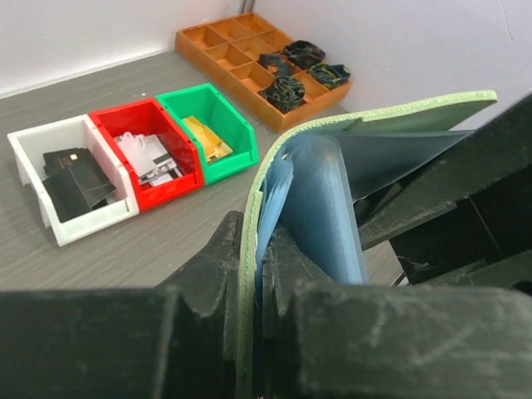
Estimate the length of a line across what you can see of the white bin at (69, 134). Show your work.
Actual span ≈ 12.0 cm
Edge pixels: (34, 190), (115, 157)
Span in pixels = sqrt((115 - 34)^2 + (190 - 157)^2) = 87 px
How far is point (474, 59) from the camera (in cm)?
80.2
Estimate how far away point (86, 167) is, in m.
0.65
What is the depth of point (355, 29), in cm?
94.7
